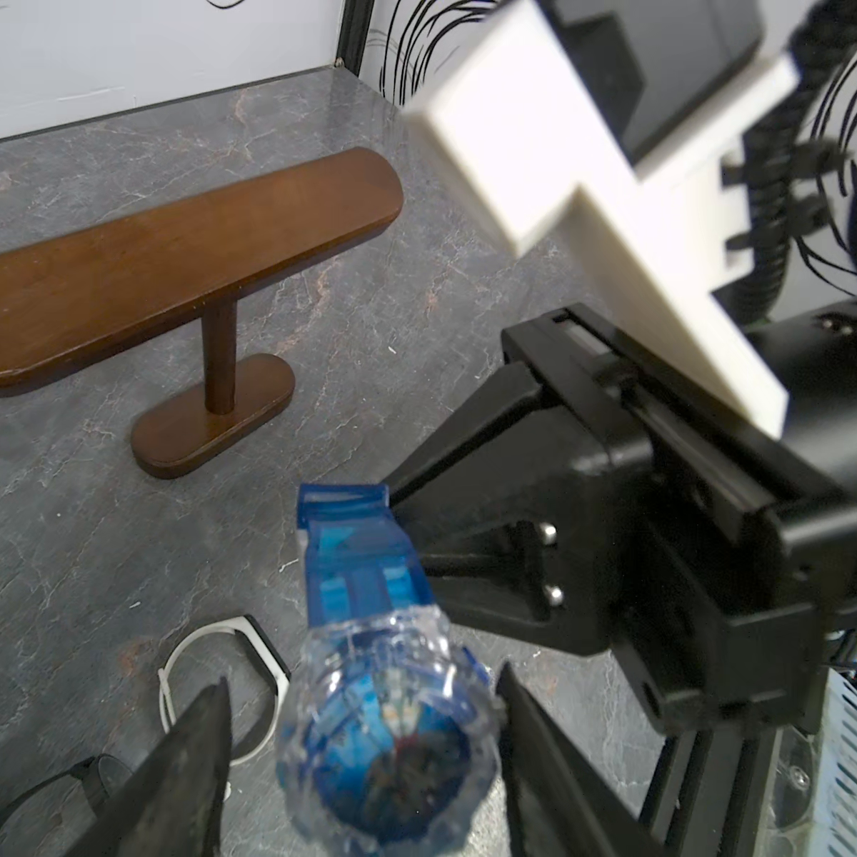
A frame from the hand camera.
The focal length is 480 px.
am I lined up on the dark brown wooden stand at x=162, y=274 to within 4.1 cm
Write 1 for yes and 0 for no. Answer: 0
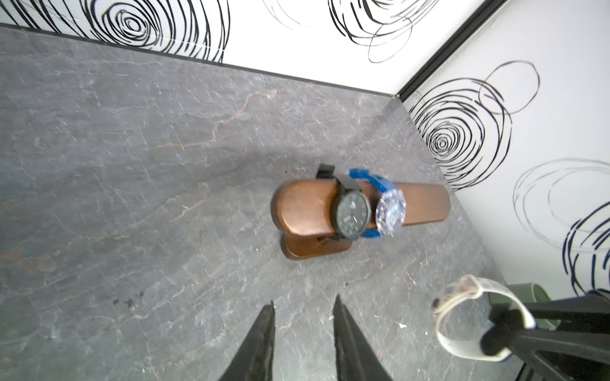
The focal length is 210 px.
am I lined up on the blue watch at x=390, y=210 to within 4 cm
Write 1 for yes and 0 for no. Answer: 0
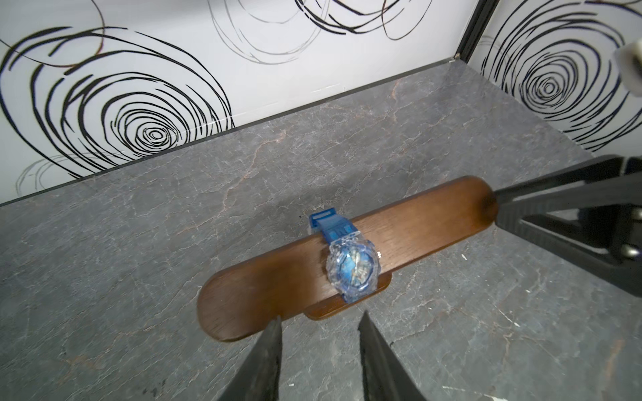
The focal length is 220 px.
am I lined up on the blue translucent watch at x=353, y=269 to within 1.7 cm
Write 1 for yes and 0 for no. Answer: 0
